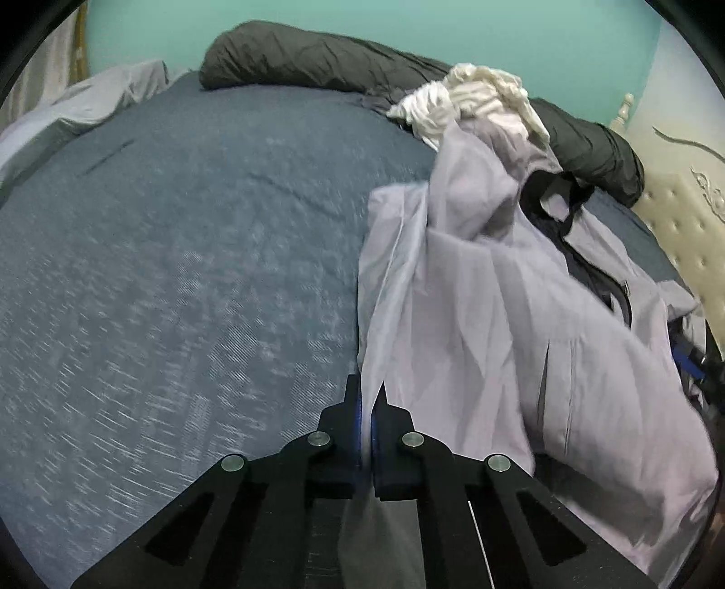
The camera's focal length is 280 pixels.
Prompt: What's the length of the vector from pixel (406, 541) to the blue bed at (172, 281)?
Response: Around 9.1 in, point to point.

Prompt: Would pixel (433, 130) be more than 10 in from the camera in this shot?
Response: yes

Prompt: Estimate how far pixel (217, 353) lies from pixel (433, 130) in the physical scene.
Response: About 20.5 in, straight-line.

Prompt: does the camera sit more than 10 in from the blue bed at (172, 281)
Response: no

Prompt: Find the depth of pixel (217, 353).
Response: It's roughly 6.2 in from the lens.

Prompt: Compute the depth of pixel (444, 303) in camera coordinates.
Response: Roughly 6.4 in from the viewpoint.

Prompt: Depth comparison between pixel (299, 193) and pixel (236, 460): which is farther?
Response: Pixel (299, 193) is more distant.

Prompt: Judge whether pixel (406, 541) lies more than 2.1 in away from the camera.
Response: yes

